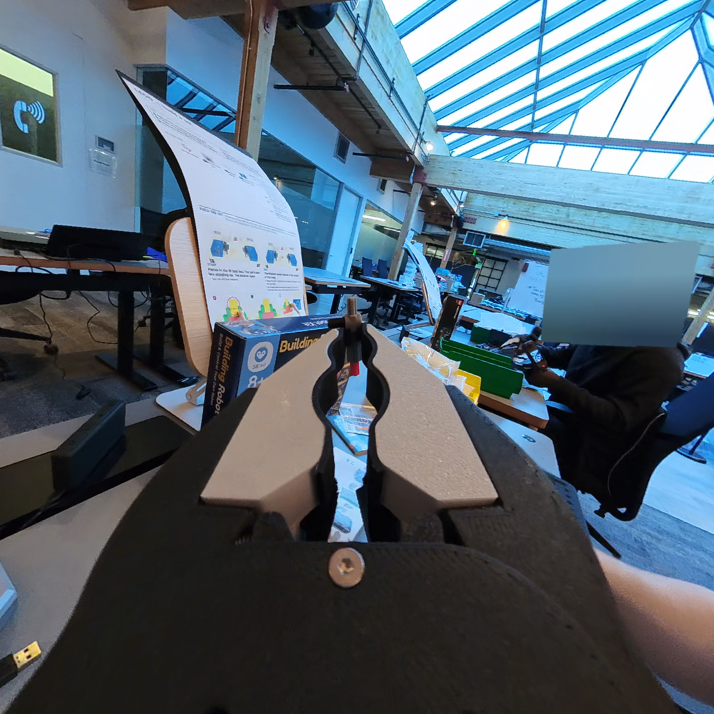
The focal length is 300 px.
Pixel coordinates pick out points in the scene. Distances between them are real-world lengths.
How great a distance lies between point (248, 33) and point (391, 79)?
264.1 cm

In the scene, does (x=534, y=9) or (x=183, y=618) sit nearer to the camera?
(x=183, y=618)

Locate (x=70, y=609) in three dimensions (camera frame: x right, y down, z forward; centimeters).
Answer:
(-25.3, 22.4, 26.7)

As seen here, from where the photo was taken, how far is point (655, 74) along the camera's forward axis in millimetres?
4690

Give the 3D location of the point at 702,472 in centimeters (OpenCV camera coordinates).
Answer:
(309.8, 103.6, 272.1)

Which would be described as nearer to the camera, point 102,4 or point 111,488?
point 111,488

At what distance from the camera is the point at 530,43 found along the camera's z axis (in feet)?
14.717

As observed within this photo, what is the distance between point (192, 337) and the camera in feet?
1.388

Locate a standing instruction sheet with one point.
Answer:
(237, 214)

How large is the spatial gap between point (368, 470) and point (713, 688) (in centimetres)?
48.3

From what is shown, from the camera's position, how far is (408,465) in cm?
7.1

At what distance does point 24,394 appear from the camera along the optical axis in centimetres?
153.1

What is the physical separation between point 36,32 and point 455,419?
4.995 metres

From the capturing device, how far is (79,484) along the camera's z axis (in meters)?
0.375

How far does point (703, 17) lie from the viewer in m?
3.798

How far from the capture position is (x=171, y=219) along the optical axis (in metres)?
1.990

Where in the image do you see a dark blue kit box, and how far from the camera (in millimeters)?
[245,362], 387 millimeters

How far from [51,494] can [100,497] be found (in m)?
0.052

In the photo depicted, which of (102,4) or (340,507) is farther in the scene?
(102,4)
